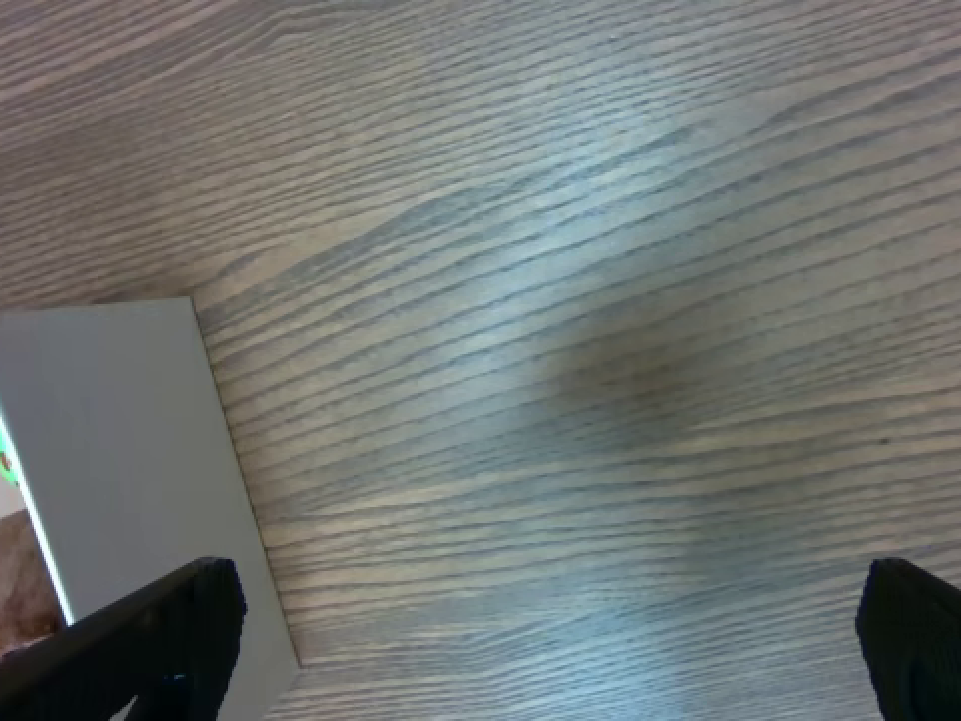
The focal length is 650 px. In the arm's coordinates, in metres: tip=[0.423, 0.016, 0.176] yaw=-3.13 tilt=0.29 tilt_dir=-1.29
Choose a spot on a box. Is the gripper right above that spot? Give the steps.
Box: pixel (91, 373)
Where the gripper would land: (578, 377)
Gap right in the image ≈ -0.168 m
Gap up in the image ≈ 0.009 m
Image right, in the arm's axes = (cos(yaw), sin(yaw)) = (cos(-3.13), sin(-3.13)) = (-1.000, -0.012)
Image up, in the arm's axes = (-sin(yaw), cos(yaw)) = (0.012, -1.000)
Move = gap right × image right + gap up × image up = -0.168 × (-1.000, -0.012) + 0.009 × (0.012, -1.000) = (0.168, -0.007) m
Goal = tip + move = (0.423, 0.016) + (0.168, -0.007) = (0.591, 0.009) m
Length of the move = √(0.168² + (-0.007)²) = 0.168 m
Lined up (within 0.02 m)? 0.168 ≥ 0.02, so no
